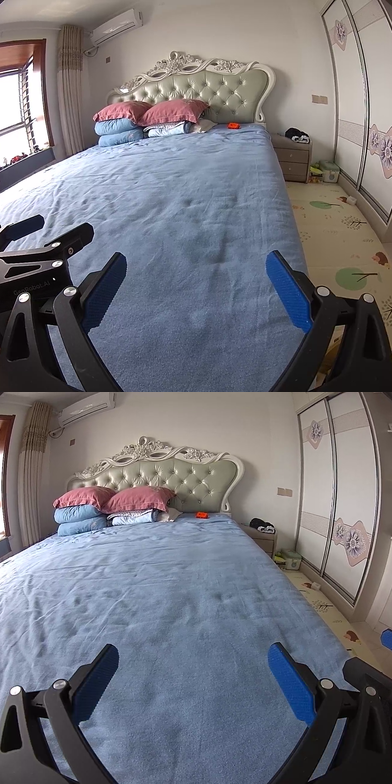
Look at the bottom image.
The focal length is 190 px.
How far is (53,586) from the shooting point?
1.462 feet

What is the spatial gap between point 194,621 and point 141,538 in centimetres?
72.1

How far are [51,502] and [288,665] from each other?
2849mm

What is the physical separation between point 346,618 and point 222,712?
150.2cm

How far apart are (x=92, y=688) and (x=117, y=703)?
134mm

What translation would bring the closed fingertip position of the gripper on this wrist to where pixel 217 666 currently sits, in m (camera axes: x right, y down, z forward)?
(0.030, 0.062, 0.095)

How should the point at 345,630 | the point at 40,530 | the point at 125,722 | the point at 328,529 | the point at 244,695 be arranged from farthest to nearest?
1. the point at 40,530
2. the point at 328,529
3. the point at 345,630
4. the point at 244,695
5. the point at 125,722

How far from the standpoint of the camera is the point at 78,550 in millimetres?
788

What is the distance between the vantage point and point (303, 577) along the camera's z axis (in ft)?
5.811

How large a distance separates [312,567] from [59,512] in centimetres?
267.8

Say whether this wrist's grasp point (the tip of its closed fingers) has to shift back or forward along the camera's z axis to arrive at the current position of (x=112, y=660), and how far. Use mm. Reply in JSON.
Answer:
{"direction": "back", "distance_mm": 30}

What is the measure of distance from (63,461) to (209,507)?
6.916ft

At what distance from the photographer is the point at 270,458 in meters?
1.618

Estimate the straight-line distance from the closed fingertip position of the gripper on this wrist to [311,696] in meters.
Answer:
0.088

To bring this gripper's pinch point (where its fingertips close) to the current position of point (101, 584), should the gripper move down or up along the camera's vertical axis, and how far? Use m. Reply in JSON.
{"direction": "up", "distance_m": 0.049}

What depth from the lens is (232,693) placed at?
0.609ft

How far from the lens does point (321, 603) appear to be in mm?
1298

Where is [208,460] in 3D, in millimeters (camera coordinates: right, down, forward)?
(142, -1338, 1615)

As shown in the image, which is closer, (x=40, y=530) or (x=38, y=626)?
(x=38, y=626)

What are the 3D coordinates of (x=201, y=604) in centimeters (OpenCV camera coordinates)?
(1.2, 3.2, 36.8)

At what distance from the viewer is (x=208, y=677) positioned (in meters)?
0.208

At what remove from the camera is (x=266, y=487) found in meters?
1.791

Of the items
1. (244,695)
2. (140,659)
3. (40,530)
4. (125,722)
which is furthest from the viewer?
(40,530)

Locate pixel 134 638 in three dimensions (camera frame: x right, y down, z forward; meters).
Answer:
(-0.097, 0.078, 0.270)

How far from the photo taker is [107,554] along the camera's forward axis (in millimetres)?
699

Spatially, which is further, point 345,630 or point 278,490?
point 278,490

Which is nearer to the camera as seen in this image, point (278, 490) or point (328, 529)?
point (328, 529)
